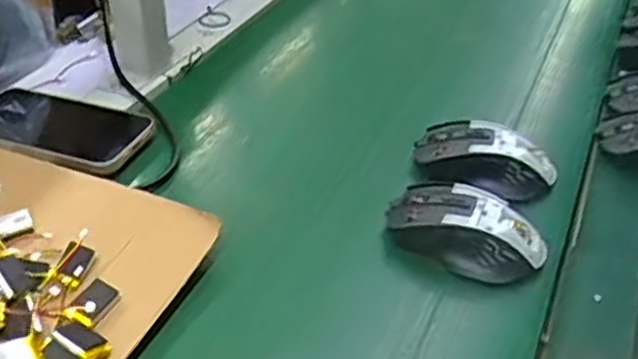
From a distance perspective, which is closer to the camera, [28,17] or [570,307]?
[570,307]

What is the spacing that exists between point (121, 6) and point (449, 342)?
0.435 m

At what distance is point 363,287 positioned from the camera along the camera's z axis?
0.595 meters

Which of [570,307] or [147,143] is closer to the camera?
[570,307]

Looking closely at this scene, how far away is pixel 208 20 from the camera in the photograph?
82.0 centimetres

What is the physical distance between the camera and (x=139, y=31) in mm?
654

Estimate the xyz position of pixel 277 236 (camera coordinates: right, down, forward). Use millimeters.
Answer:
(-36, 49, 593)

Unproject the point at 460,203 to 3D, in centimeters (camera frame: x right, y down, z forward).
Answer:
(10.3, 1.7, 49.8)

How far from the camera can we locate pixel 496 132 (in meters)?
0.578

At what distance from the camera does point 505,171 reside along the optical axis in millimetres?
560

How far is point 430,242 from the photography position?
0.496 m

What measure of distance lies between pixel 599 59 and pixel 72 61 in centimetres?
59.0

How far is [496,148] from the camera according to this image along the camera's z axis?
0.564m

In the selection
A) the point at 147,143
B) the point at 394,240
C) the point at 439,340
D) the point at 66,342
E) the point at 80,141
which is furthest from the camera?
the point at 80,141

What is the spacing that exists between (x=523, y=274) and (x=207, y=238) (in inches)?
8.92

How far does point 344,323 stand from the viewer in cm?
61.8

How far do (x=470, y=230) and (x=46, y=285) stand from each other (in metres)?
0.288

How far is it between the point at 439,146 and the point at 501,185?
0.063m

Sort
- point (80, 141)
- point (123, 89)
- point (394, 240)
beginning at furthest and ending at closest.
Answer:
1. point (80, 141)
2. point (123, 89)
3. point (394, 240)

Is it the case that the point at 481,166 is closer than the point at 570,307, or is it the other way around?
the point at 570,307

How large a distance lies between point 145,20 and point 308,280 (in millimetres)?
291

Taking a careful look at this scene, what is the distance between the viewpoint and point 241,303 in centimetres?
62.6

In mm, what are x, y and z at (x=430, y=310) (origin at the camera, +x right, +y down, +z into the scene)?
(76, 88, 461)
